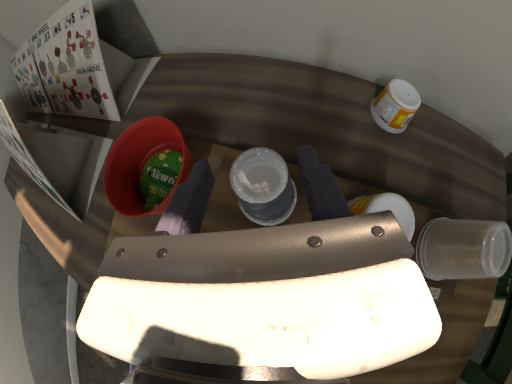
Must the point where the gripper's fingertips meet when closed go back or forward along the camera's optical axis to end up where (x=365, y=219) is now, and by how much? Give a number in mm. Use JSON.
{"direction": "back", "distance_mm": 90}

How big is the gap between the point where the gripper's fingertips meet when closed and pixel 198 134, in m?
0.23

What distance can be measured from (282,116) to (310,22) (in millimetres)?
184

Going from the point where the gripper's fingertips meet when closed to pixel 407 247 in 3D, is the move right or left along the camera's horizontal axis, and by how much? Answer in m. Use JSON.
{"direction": "right", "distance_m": 0.046}

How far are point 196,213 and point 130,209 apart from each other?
21.4cm

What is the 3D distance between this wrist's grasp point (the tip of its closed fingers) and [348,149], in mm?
214

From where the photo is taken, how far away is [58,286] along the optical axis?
92.0 cm

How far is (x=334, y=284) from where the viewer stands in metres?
0.05

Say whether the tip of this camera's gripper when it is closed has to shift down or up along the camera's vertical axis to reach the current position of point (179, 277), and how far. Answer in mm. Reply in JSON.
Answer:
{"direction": "down", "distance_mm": 46}

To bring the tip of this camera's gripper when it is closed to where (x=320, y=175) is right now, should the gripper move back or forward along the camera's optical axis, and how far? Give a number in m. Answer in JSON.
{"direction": "back", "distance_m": 0.045}

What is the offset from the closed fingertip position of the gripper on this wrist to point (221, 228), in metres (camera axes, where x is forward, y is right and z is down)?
(0.119, -0.044, 0.068)

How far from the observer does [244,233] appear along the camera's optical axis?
67 millimetres

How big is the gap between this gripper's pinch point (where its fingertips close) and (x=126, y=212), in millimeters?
206

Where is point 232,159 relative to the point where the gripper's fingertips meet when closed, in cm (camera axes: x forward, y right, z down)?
(13.7, -3.1, -2.5)

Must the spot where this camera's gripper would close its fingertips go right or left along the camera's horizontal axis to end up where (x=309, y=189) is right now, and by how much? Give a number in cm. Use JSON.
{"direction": "right", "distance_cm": 2.9}

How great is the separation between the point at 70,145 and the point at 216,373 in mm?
512

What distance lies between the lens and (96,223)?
0.34m

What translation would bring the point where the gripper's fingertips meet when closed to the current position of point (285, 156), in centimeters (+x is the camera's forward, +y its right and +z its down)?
(16.0, 4.6, -3.3)

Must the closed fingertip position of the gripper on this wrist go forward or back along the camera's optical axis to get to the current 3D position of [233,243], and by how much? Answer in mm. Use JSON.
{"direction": "back", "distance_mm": 87}

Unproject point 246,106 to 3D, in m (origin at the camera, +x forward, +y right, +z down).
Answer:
(0.339, -0.016, -0.147)
